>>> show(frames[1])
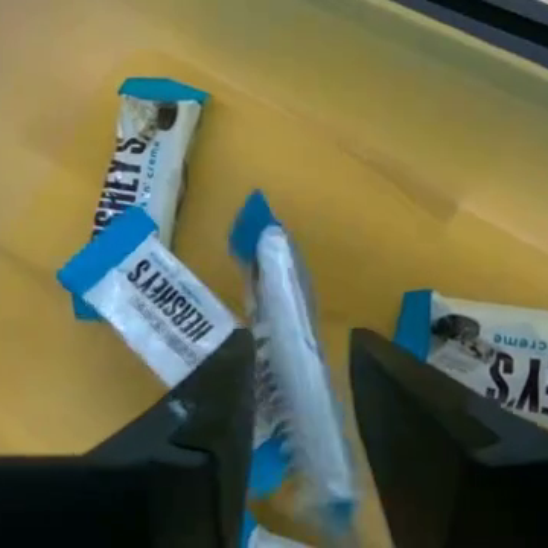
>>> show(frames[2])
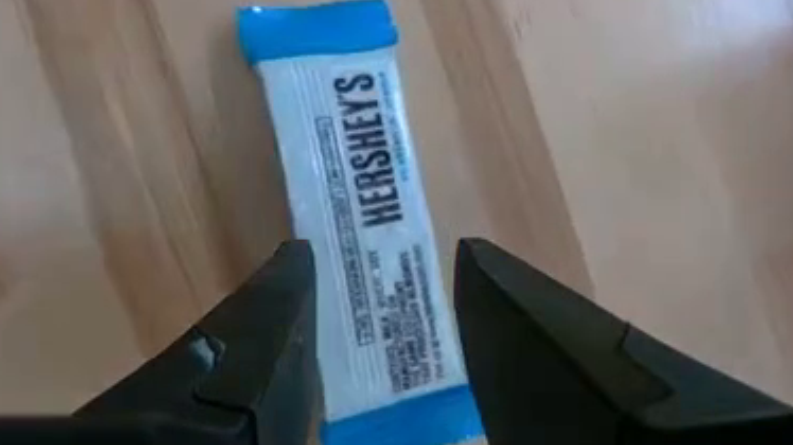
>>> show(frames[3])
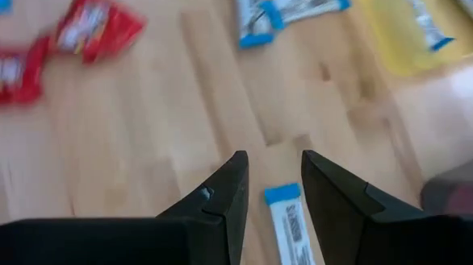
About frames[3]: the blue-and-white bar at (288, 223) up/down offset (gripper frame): 4 inches down
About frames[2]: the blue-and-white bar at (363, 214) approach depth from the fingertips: 1 inch
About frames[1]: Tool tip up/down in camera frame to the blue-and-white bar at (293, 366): Down
